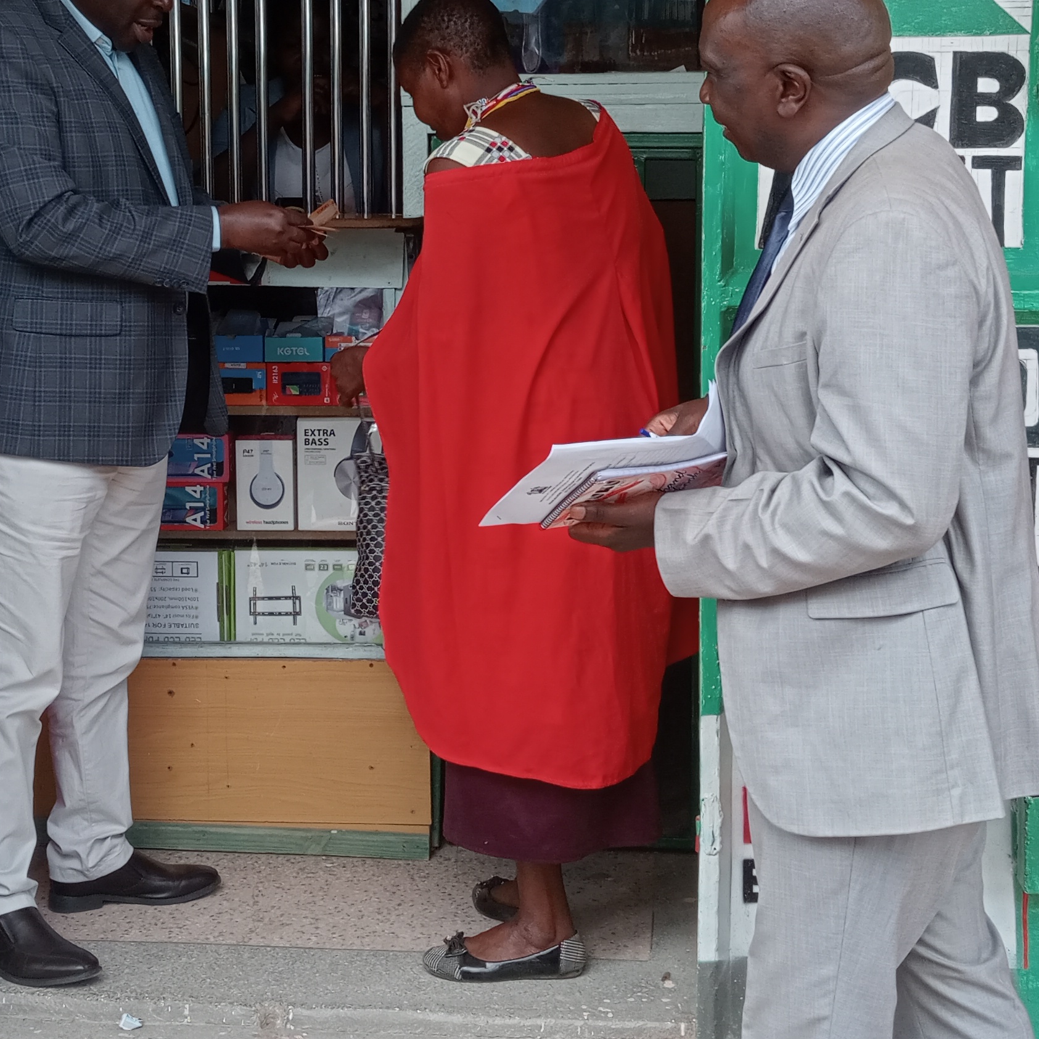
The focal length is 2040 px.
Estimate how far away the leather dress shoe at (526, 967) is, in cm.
325.8
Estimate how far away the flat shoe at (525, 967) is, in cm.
325.8
